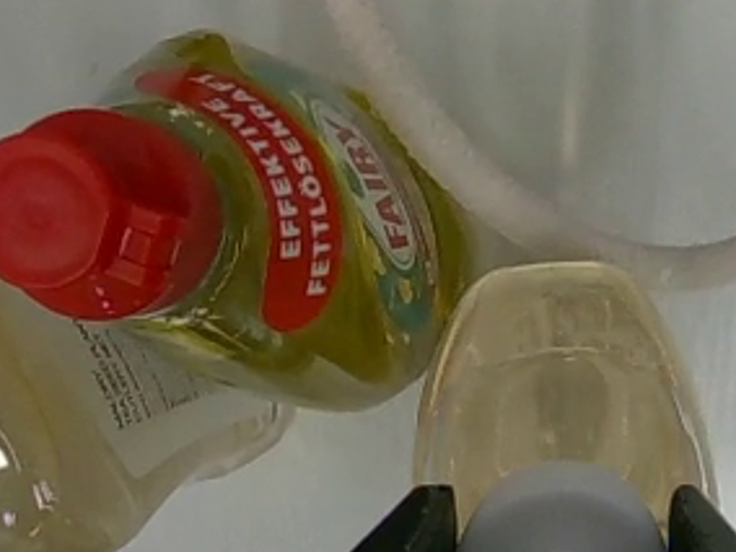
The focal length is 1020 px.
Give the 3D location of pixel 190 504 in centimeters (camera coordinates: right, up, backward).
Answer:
(-6.0, -7.9, -35.9)

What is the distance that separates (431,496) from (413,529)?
0.049 ft

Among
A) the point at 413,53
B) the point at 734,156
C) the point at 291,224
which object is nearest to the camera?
the point at 291,224

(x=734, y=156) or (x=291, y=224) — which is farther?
(x=734, y=156)

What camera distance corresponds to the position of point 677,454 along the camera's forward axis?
0.531ft

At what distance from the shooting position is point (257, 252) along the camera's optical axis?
0.170m

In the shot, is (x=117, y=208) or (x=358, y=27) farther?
(x=358, y=27)

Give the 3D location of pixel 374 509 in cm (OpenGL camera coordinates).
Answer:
(0.2, -7.9, -34.4)

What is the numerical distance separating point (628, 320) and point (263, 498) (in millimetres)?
207

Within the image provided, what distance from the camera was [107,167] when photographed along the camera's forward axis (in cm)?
14.4

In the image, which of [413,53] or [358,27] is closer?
[358,27]

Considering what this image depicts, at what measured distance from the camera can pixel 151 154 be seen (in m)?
0.153

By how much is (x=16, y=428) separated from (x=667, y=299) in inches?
7.90

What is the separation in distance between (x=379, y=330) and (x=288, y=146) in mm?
53

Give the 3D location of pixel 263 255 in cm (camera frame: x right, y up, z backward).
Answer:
(-1.6, 0.3, -17.2)

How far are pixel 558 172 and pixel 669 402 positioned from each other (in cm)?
16.8

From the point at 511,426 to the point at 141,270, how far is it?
6.2 centimetres

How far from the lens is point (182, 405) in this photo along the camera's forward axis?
0.257 meters

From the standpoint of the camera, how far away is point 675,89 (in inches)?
12.47

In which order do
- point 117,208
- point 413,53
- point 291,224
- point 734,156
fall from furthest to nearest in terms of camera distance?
point 413,53, point 734,156, point 291,224, point 117,208

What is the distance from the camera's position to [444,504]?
134 mm

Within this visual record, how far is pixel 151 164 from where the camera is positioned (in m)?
0.151

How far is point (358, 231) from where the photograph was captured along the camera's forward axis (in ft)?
0.662
